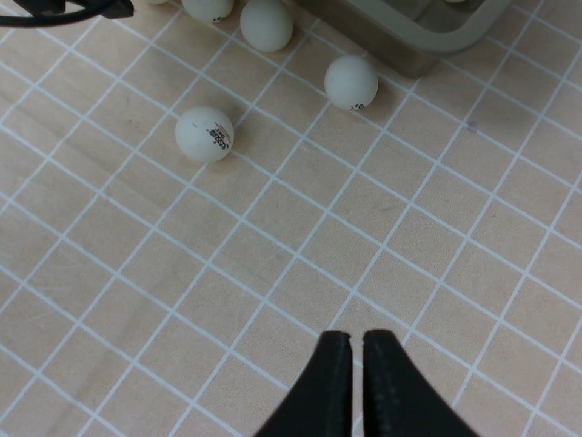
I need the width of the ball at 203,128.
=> 39 millimeters.
